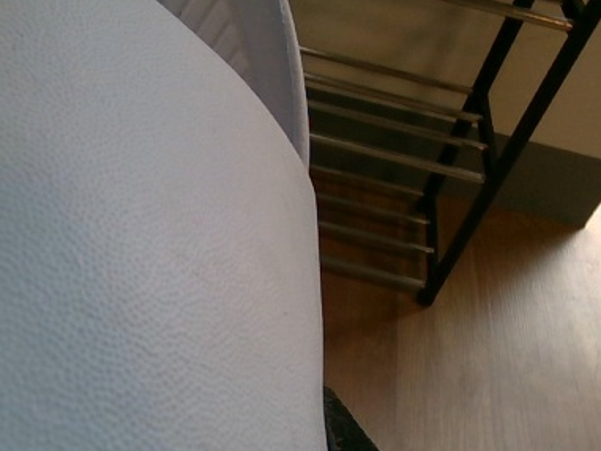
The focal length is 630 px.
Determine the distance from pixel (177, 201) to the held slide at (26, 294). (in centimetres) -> 1.8 centimetres.
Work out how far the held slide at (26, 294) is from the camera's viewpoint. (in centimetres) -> 5.5 centimetres.
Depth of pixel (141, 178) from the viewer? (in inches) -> 2.5 inches.
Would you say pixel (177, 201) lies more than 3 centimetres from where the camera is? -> Yes.
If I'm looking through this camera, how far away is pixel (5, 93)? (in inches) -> 2.4 inches.
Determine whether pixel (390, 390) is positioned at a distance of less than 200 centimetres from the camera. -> Yes.
